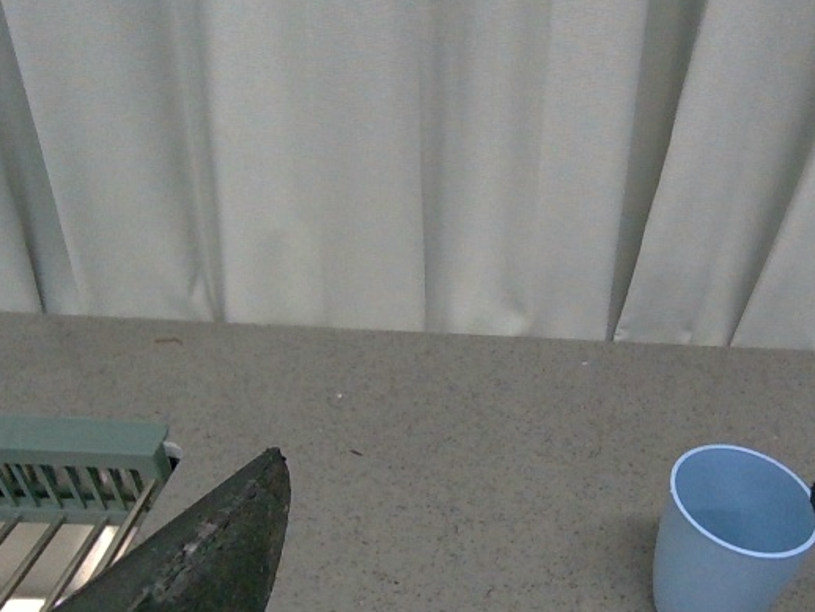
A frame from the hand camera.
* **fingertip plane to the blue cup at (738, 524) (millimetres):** 207
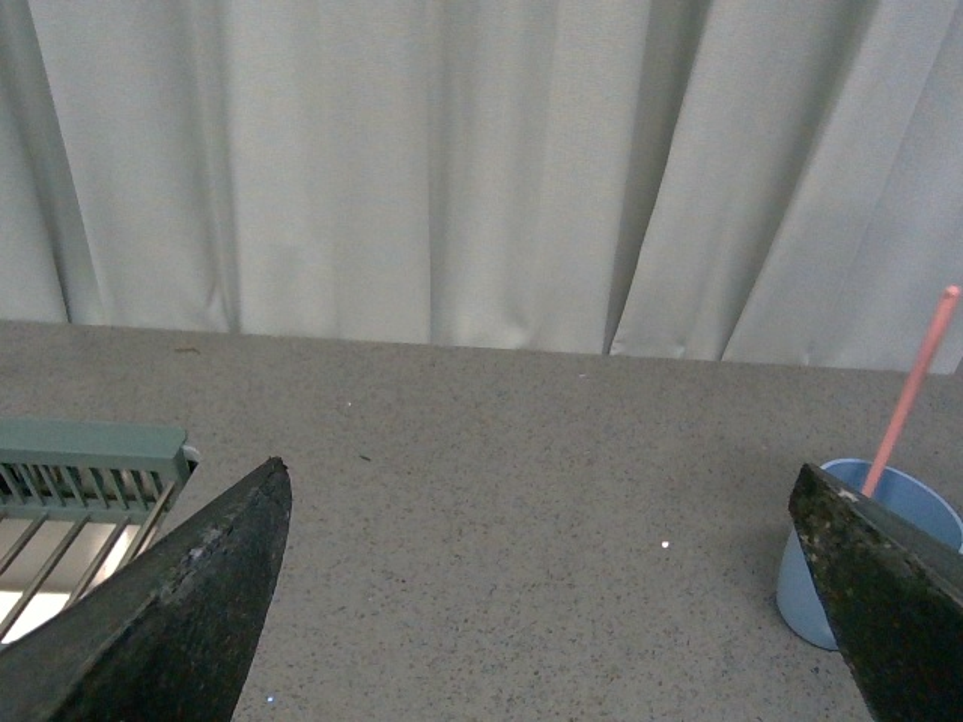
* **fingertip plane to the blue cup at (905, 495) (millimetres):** 205
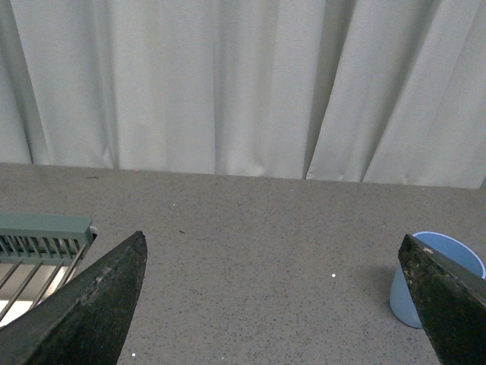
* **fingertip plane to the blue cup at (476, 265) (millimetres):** 174
